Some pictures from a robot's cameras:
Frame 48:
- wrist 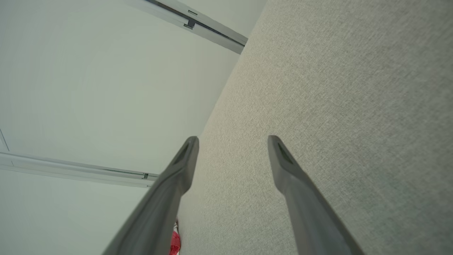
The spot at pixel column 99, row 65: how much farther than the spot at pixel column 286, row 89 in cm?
52 centimeters
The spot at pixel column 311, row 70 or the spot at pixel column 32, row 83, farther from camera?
The spot at pixel column 32, row 83
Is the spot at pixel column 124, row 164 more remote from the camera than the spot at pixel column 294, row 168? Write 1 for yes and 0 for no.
1
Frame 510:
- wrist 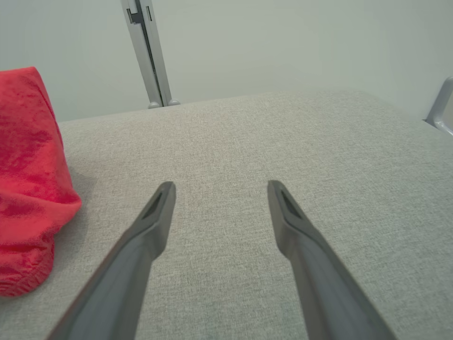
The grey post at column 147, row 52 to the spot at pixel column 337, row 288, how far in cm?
77 centimeters
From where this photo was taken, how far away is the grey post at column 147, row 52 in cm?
68 centimeters
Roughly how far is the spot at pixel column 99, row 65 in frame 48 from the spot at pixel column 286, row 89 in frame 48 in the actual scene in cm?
84 centimeters
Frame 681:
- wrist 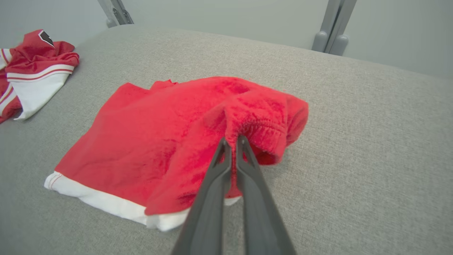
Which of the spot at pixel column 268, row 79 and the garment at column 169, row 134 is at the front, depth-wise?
The garment at column 169, row 134
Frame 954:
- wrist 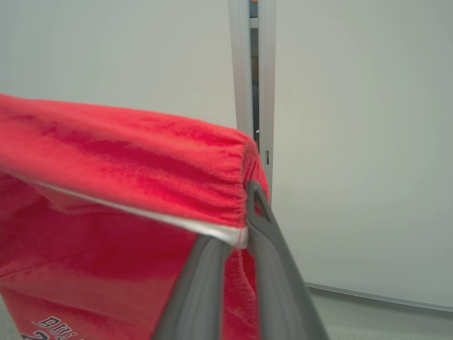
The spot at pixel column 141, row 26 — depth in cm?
46 centimeters
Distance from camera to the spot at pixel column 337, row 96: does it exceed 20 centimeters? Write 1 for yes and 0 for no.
1
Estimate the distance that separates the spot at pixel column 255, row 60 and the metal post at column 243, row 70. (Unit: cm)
3 centimeters
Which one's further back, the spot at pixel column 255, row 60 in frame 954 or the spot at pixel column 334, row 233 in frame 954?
The spot at pixel column 334, row 233 in frame 954
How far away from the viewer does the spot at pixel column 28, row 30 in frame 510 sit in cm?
58 centimeters
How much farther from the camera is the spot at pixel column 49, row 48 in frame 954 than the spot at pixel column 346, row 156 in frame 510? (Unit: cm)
24 centimeters
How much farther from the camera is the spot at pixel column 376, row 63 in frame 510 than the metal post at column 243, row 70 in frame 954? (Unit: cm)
32 centimeters
